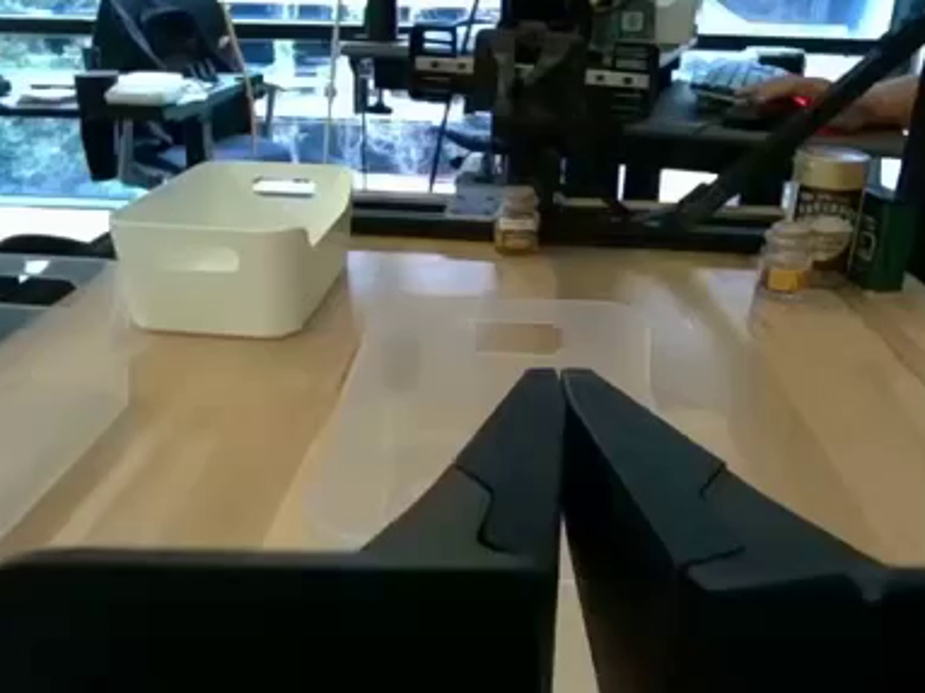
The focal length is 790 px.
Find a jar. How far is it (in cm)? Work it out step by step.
Position in the image: (786, 240)
Endpoints: (781, 295), (793, 221)
Apparent size = √((793 - 781)² + (295 - 221)²) = 75 px
Physical size ≈ 6.0 cm
Depth = focal length × physical size / apparent size = 790 × 6.0 / 75 = 63.2 cm
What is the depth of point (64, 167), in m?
3.18
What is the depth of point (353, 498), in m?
0.38
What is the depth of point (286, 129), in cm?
313.7
